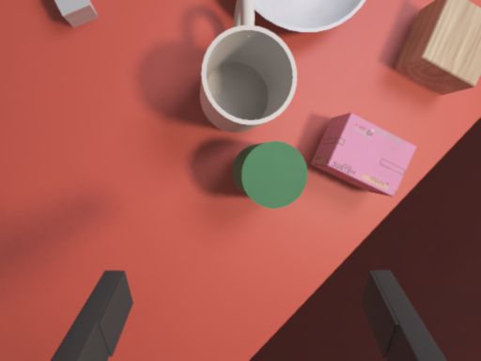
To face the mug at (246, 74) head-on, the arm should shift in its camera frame up.
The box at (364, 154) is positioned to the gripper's right.
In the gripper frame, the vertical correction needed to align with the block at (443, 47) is 6.5 cm up.
